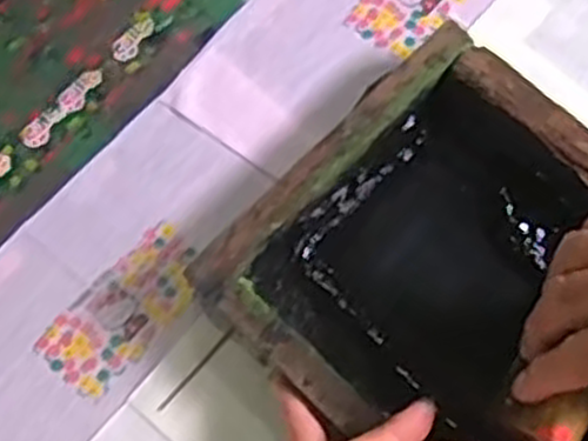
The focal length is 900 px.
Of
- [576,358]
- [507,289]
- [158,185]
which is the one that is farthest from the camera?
[158,185]

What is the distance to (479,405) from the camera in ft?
1.514

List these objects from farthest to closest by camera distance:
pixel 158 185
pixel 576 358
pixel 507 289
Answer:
pixel 158 185 > pixel 507 289 > pixel 576 358

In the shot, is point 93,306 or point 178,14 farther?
point 178,14

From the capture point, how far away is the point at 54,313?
1.715 feet

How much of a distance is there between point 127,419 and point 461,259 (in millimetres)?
202

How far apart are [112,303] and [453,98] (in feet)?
0.743

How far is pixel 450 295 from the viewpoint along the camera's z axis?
49.4 cm

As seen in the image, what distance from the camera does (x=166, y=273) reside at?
520mm

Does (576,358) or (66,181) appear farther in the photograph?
(66,181)

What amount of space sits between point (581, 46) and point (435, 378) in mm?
228

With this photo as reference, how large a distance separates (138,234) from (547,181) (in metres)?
0.238

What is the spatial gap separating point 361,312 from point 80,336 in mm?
158

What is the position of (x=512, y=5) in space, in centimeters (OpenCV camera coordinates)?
(13.9, -13.7, 55.8)

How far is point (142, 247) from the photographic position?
0.527 meters

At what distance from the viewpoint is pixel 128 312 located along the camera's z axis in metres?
0.514

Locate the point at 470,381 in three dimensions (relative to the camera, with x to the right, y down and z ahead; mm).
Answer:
(94, 86, 470)

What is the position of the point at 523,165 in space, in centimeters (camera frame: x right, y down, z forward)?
(13.1, -3.1, 50.0)

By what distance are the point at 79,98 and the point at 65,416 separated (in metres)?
0.196

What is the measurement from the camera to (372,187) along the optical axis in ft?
1.695

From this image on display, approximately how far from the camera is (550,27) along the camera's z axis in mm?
546

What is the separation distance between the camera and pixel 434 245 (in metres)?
0.504
